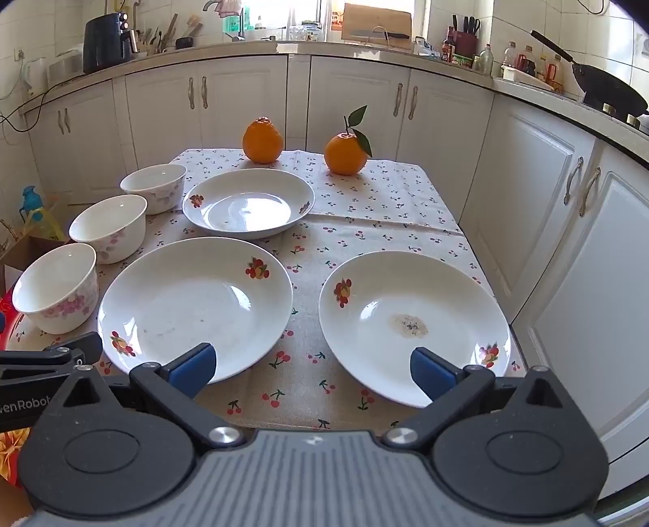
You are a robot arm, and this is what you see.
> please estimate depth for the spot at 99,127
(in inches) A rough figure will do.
Somewhere near 43 inches.
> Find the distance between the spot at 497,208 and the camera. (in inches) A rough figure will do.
Looks like 40 inches.
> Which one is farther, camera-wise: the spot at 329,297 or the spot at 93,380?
My answer is the spot at 329,297.
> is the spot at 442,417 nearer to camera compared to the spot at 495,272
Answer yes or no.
Yes.
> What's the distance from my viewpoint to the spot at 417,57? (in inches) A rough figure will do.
It's about 34 inches away.
